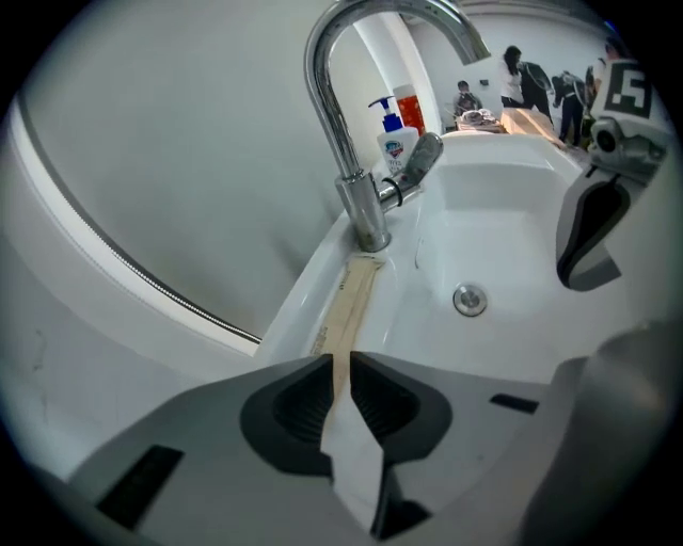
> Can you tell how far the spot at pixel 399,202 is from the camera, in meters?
0.187 meters.
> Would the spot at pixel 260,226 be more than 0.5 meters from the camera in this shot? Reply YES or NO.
NO.
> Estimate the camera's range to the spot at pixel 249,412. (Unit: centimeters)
4.2 centimeters.
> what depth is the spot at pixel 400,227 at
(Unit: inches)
9.2 inches.
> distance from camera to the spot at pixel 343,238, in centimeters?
22.1 centimeters.
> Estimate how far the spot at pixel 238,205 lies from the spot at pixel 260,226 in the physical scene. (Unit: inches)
2.2 inches.
